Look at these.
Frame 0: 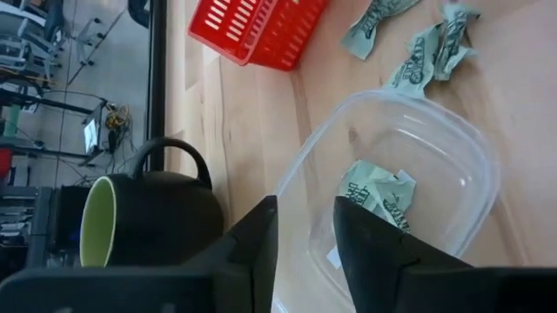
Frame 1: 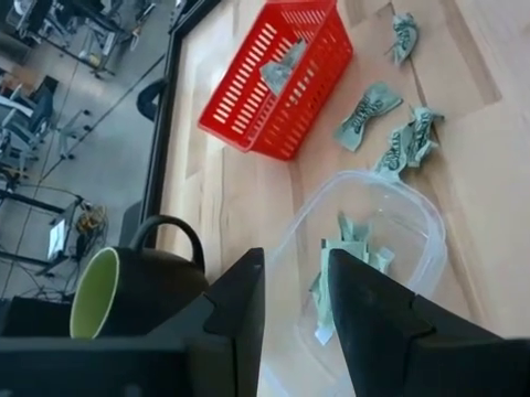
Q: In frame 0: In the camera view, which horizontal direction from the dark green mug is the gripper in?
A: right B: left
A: A
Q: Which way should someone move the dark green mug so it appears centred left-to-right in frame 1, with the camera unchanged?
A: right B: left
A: A
